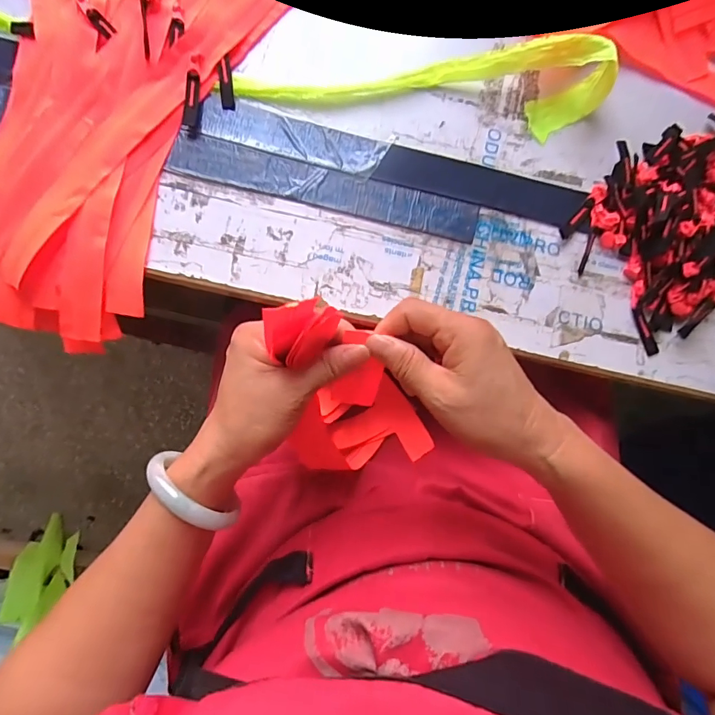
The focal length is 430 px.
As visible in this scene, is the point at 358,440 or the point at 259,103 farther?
the point at 358,440

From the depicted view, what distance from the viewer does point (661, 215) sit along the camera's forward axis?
1.244ft

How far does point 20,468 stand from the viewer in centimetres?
103.2

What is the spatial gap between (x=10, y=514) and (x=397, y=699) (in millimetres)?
1209

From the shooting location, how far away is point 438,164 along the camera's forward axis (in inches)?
15.73

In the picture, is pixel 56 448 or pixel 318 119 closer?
pixel 318 119

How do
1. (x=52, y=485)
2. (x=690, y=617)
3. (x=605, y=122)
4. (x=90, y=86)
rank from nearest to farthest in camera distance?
(x=690, y=617) < (x=90, y=86) < (x=605, y=122) < (x=52, y=485)

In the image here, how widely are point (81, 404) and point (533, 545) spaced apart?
104.7cm

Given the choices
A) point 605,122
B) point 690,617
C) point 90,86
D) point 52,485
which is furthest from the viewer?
point 52,485

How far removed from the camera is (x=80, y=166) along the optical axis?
35.2 centimetres

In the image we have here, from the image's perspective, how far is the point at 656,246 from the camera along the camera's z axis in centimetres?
38.8

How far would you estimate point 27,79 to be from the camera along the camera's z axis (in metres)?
0.359

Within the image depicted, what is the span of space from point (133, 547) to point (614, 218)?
466 millimetres

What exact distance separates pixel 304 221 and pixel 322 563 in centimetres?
28.3

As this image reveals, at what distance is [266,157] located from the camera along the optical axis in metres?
0.382

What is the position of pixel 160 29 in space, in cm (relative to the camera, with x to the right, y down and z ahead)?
(-16.8, -27.9, 36.5)

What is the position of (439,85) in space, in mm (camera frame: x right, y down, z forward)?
(77, -254, 402)

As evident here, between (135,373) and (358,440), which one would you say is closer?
(358,440)

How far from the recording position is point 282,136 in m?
0.386

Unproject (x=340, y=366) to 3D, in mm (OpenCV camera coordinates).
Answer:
(-11, 6, 280)

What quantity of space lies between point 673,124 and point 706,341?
208 millimetres

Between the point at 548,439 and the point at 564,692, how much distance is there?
119mm

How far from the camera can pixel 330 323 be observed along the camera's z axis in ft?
0.883
